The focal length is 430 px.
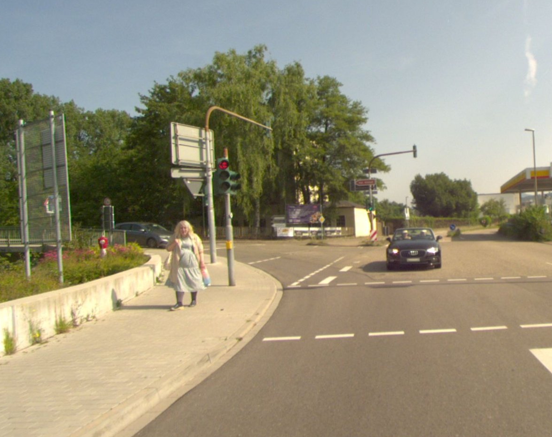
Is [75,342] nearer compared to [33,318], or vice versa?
[33,318]

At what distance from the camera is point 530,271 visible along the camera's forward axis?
1081cm

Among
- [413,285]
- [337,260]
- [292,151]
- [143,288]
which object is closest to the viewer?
[413,285]

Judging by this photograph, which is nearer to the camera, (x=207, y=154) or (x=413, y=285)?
(x=413, y=285)

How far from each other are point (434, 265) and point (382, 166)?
25.8m

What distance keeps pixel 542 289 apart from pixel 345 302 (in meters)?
4.31

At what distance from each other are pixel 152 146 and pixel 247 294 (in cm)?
3662

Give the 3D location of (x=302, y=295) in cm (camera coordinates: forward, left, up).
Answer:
(1038, -70, -181)

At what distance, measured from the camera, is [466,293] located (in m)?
8.46

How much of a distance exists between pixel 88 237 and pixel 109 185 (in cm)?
2376

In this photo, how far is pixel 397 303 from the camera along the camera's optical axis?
8.18 m

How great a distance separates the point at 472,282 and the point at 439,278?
1.23m

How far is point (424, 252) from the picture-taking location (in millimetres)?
13485

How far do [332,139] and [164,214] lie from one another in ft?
66.9

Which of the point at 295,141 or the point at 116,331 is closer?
the point at 116,331

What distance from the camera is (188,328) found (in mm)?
7584

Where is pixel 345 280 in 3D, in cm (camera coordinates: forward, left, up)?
(1246, -206, -181)

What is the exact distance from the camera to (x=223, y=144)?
33365mm

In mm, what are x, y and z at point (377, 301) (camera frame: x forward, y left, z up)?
(8790, -2130, -1738)

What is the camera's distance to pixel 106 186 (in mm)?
43631

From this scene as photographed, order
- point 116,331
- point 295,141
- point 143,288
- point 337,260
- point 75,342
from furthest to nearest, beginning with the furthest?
1. point 295,141
2. point 337,260
3. point 143,288
4. point 116,331
5. point 75,342

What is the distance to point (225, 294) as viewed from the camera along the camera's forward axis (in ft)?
36.3

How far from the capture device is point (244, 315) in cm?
847
